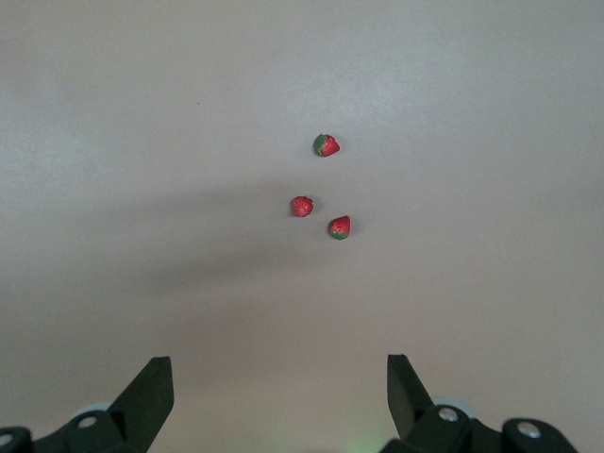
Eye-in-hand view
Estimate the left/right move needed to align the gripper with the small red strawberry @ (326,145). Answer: 1.8 in right
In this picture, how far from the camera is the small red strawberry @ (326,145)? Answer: 21.1 in
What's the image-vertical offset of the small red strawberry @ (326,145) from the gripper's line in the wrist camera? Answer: 5.4 in up
